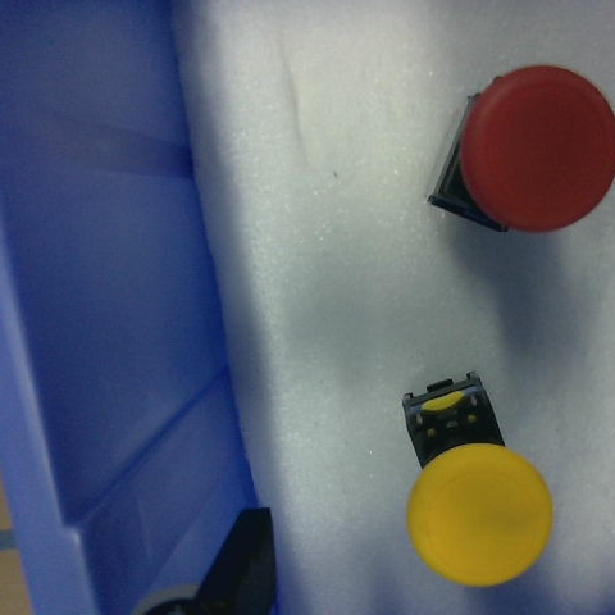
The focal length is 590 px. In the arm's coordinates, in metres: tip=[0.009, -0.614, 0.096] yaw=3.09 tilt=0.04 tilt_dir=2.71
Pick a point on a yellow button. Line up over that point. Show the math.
Yellow button: pixel (481, 513)
Spot straight below the gripper: (444, 522)
Gap right in the image ≈ 0.009 m
Gap up in the image ≈ 0.006 m
Image right, in the arm's axes = (cos(yaw), sin(yaw)) = (cos(3.09), sin(3.09)) = (-0.999, 0.052)
Image up, in the arm's axes = (-sin(yaw), cos(yaw)) = (-0.052, -0.999)
Move = gap right * image right + gap up * image up = 0.009 * (-0.999, 0.052) + 0.006 * (-0.052, -0.999) = (-0.009, -0.006) m
Target = tip + move = (0.009, -0.614) + (-0.009, -0.006) = (0.000, -0.620) m
Distance to move = sqrt((-0.009)^2 + (-0.006)^2) = 0.011 m
Lined up before moving (within 0.02 m)? 0.011 < 0.02, so yes
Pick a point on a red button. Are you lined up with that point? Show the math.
Red button: pixel (543, 147)
Spot straight below the gripper: (444, 522)
Gap right in the image ≈ 0.023 m
Gap up in the image ≈ 0.096 m
Image right, in the arm's axes = (cos(yaw), sin(yaw)) = (cos(3.09), sin(3.09)) = (-0.999, 0.052)
Image up, in the arm's axes = (-sin(yaw), cos(yaw)) = (-0.052, -0.999)
Move = gap right * image right + gap up * image up = 0.023 * (-0.999, 0.052) + 0.096 * (-0.052, -0.999) = (-0.028, -0.095) m
Target = tip + move = (0.009, -0.614) + (-0.028, -0.095) = (-0.019, -0.709) m
Distance to move = sqrt((-0.028)^2 + (-0.095)^2) = 0.099 m
Lined up (within 0.02 m)? 0.099 >= 0.02, so no
